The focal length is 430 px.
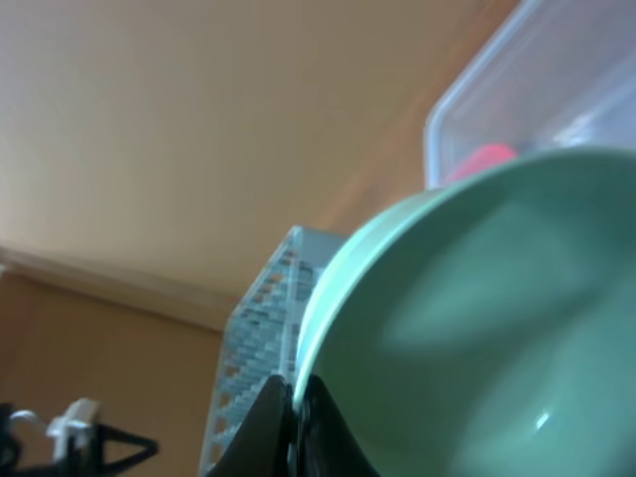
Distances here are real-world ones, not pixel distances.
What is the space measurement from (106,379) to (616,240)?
52.91 inches

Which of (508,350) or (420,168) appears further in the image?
(420,168)

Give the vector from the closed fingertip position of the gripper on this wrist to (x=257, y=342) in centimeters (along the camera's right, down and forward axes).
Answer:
(-11.7, 17.6, 77.0)

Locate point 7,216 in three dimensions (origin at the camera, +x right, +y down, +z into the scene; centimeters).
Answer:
(-73.4, -5.2, 96.8)

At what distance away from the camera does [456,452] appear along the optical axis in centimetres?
14.2

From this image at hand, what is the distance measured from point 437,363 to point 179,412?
1249 millimetres

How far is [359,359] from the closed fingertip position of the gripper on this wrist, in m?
0.03

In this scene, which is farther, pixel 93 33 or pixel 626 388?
pixel 93 33

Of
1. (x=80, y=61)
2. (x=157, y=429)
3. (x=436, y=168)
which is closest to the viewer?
(x=436, y=168)

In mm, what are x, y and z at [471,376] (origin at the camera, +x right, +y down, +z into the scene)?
(48, 44, 139)

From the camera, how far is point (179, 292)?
3.924 ft

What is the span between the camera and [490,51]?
0.29 metres

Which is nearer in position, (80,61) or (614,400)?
(614,400)

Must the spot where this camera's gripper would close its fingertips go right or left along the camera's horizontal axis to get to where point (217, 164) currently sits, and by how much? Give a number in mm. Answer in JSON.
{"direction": "left", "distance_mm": 179}

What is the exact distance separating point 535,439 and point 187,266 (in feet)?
3.38

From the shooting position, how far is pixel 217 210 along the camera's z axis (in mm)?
888

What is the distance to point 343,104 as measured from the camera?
2.154ft

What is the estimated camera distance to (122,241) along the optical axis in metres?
1.02

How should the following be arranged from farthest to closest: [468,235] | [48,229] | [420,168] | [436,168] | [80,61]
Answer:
[48,229] > [80,61] > [420,168] > [436,168] > [468,235]

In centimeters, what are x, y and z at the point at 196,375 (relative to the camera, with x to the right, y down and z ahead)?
(-36.4, 41.1, 127.0)

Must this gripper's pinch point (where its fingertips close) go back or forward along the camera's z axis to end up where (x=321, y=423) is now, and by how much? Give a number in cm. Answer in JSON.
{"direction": "back", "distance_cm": 2.5}

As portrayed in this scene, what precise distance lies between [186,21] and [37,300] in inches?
42.27

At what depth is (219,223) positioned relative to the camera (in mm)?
927

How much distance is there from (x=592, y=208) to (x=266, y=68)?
22.52 inches

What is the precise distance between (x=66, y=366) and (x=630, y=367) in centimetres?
137.5

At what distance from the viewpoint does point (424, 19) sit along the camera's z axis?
0.55 m

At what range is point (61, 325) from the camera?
1.23 meters
